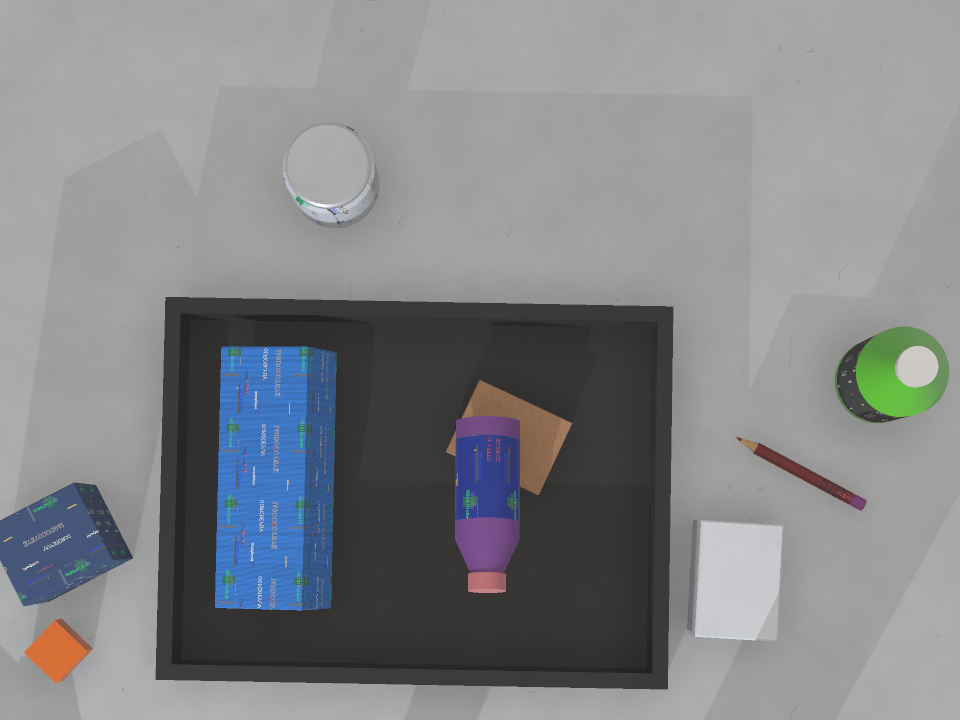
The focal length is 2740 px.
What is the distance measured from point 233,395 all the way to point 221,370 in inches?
0.88

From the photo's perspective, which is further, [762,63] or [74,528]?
[762,63]

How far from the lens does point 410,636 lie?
2.21 metres

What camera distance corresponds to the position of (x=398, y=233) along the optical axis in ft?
7.33

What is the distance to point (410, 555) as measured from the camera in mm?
2214

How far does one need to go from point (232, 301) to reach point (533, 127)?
0.29 meters

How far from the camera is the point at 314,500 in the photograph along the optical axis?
84.80 inches

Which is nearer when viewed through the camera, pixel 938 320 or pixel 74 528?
pixel 74 528

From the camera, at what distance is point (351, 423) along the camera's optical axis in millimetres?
2221

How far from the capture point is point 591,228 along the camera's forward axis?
223.4 cm

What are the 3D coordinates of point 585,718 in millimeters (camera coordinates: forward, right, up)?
(2210, 85, -289)

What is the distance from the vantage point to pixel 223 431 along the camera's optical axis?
7.070 ft

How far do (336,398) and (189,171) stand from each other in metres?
0.22

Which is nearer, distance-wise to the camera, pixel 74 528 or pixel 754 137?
pixel 74 528

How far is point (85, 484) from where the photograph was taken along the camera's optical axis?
84.92 inches

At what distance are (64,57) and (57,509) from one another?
15.39 inches

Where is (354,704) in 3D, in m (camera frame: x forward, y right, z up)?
(2.210, -0.101, -0.278)
